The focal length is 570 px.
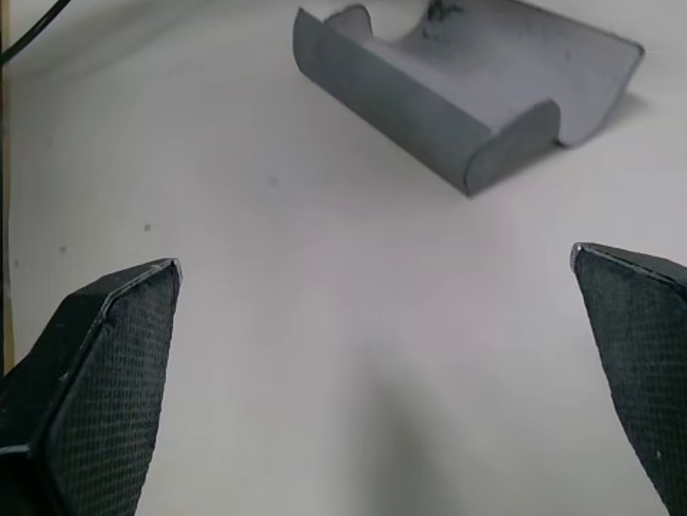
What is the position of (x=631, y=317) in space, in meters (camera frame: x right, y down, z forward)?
(0.043, 0.009, 0.085)

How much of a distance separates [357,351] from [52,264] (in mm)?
141

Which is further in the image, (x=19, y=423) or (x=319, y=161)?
(x=319, y=161)

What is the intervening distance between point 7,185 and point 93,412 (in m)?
0.268

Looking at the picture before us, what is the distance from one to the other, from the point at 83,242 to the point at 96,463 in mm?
205

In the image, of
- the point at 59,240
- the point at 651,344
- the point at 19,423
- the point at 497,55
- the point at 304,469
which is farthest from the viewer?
the point at 497,55

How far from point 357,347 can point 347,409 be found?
24mm

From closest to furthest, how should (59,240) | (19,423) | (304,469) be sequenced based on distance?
(19,423) < (304,469) < (59,240)

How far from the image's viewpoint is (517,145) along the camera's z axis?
10.20 inches

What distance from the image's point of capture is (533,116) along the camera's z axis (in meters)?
0.254

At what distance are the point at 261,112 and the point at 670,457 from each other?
28.2 cm

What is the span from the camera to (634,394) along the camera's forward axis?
0.276 ft

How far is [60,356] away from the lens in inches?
2.49

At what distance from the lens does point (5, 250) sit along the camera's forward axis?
247mm

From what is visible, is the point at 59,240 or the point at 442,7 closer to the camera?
the point at 59,240

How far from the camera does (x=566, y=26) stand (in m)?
0.297

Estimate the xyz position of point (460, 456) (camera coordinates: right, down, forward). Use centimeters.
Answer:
(3.4, 5.8, 16.6)

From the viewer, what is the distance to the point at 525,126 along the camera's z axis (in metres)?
0.255

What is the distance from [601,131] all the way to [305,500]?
235 mm

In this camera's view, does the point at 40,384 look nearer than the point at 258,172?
Yes

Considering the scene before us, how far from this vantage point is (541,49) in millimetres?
307

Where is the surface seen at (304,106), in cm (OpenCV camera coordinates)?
(-2.3, -8.8, 32.2)

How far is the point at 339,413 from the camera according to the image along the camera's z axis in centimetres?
18.1
